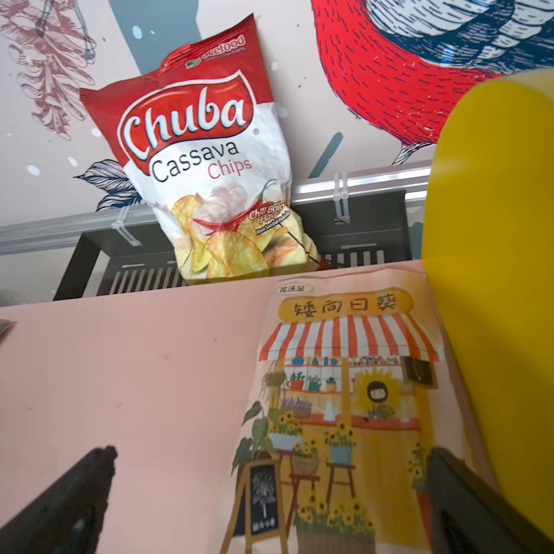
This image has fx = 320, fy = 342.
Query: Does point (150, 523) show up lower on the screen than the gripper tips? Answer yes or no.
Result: yes
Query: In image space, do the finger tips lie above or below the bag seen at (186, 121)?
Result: below
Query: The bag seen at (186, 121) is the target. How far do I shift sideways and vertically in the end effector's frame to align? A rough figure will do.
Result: 8cm to the left and 8cm up
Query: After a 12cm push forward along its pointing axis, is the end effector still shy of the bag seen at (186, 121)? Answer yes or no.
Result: yes
